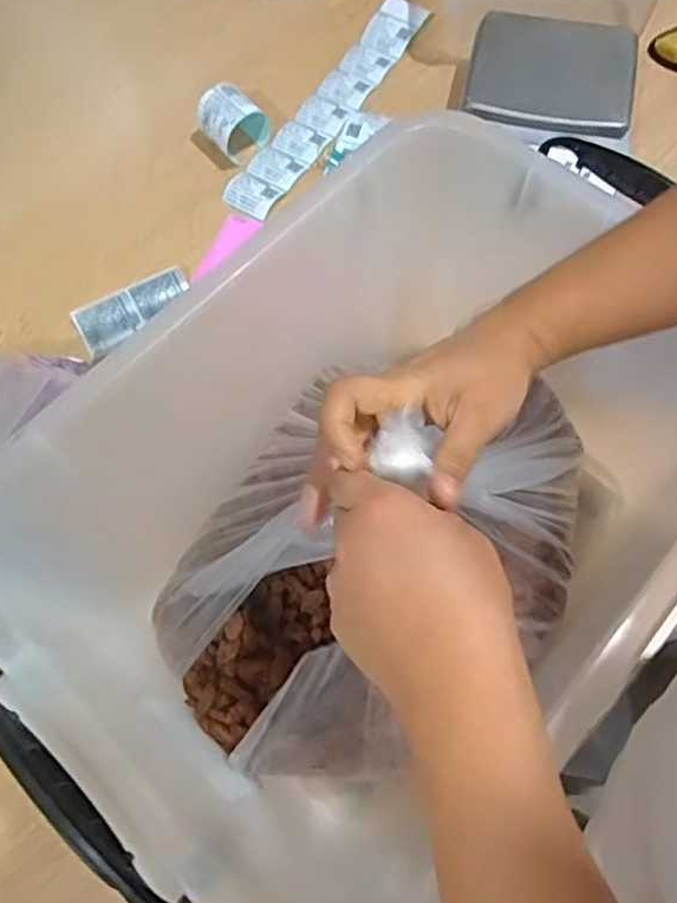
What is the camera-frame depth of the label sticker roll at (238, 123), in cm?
76.7
